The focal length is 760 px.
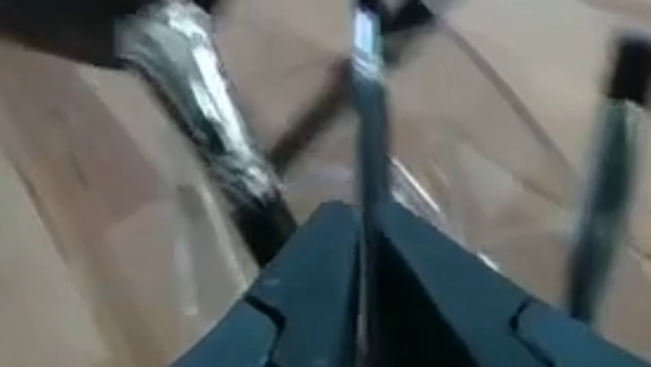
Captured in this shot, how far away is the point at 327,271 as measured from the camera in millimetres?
83

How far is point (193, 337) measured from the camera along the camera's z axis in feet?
0.726

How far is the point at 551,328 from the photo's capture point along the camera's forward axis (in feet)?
0.236

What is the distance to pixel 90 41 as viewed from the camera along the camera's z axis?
153 mm

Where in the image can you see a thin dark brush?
(363, 50)

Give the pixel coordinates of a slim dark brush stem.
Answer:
(374, 154)

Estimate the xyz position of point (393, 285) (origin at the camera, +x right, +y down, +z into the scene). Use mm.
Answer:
(8, 12, 92)

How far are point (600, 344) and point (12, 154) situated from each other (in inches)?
10.98

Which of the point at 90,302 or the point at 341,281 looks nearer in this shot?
the point at 341,281

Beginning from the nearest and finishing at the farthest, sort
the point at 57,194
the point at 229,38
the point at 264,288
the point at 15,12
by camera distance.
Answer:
the point at 264,288 → the point at 15,12 → the point at 57,194 → the point at 229,38

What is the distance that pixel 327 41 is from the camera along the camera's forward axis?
32.2 cm

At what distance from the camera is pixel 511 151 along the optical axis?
25.4 centimetres

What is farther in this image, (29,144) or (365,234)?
(29,144)

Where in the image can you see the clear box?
[478, 123]

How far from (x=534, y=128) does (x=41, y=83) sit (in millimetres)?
217

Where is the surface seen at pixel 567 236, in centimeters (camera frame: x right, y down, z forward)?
(6.9, 1.5, 22.4)

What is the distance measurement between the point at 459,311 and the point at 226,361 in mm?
24

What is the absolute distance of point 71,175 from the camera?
0.286 meters

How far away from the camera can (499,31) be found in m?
0.305
